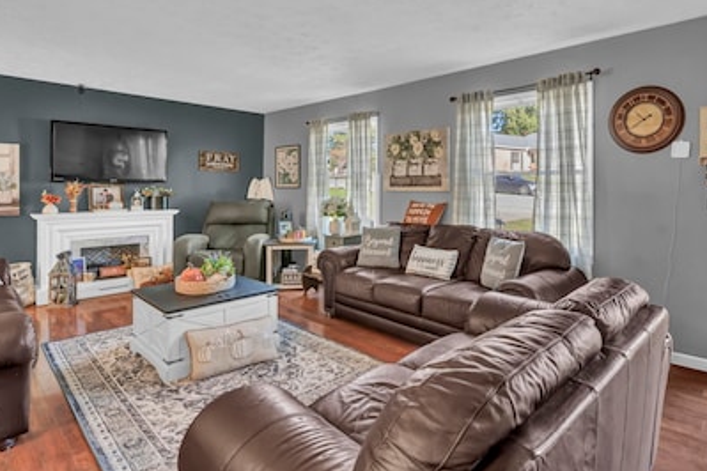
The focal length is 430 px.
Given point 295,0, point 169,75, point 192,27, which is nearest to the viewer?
point 295,0

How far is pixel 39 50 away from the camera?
13.1 feet

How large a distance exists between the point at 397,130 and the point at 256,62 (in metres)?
1.63

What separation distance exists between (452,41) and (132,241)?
4.43 metres

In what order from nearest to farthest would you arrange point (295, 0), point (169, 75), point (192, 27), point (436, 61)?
1. point (295, 0)
2. point (192, 27)
3. point (436, 61)
4. point (169, 75)

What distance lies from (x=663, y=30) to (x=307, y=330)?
362cm

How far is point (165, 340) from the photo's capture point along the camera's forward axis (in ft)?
9.59

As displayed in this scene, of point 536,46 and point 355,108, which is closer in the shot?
point 536,46

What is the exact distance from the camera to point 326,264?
4.25 meters

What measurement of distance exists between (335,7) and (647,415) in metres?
2.78

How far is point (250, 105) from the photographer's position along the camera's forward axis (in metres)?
6.28

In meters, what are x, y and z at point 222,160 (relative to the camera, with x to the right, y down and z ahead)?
(-1.83, -1.13, 6.57)

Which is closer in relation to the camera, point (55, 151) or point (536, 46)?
point (536, 46)

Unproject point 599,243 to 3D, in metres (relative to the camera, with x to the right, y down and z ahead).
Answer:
(1.99, 0.06, 3.25)

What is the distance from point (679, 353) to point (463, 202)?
6.98ft

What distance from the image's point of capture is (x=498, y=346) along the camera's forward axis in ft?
3.35

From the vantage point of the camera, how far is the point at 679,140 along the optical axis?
2.74 metres

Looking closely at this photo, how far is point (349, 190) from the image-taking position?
5.42 metres

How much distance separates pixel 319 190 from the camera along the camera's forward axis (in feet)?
19.3

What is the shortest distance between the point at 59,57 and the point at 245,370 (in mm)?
3310

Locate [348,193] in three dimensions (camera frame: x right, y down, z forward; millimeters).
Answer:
(-18, -543, 5470)

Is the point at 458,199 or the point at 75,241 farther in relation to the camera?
the point at 75,241

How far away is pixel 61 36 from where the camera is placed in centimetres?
357
